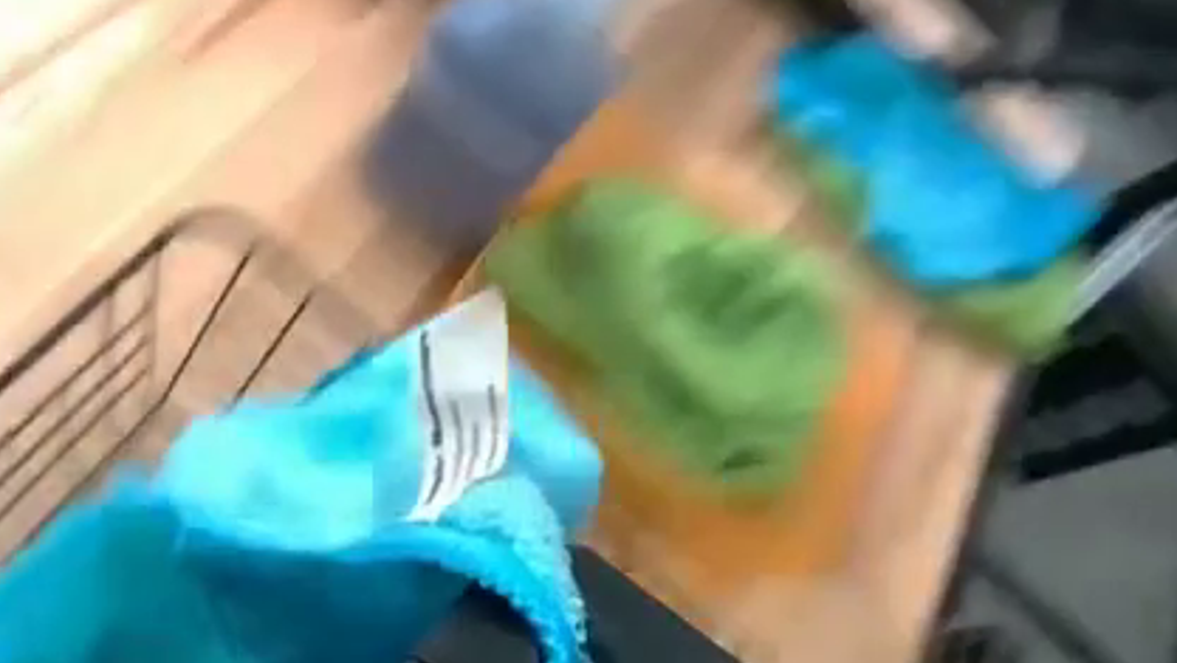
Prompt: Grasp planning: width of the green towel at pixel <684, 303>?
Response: About 12.9 centimeters.

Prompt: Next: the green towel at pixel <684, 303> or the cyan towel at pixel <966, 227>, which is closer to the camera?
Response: The green towel.

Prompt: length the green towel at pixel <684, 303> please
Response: About 21.0 centimeters.

